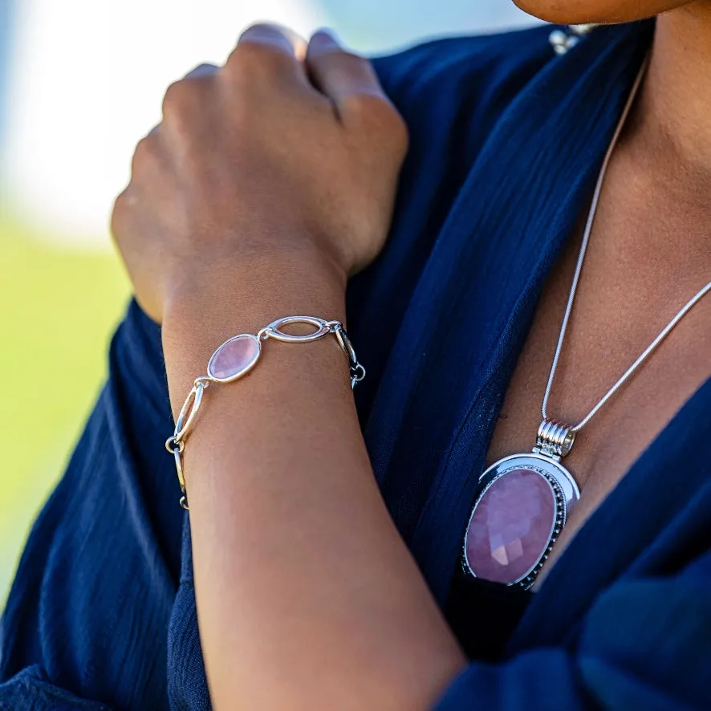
(1) Find the true width of the oval silver link seen at column 297, row 339. A rough figure will do.
Solution: About 8 millimeters.
(2) Compute the depth of the oval silver link seen at column 297, row 339 in camera coordinates. A rough figure will do.
Solution: About 443 millimeters.
(3) The oval silver link seen at column 297, row 339 or the oval pendant: which one's larger?
Solution: The oval pendant.
(4) From this vantage point, how far off is the silver bracelet? A rough figure will do.
Solution: About 439 millimeters.
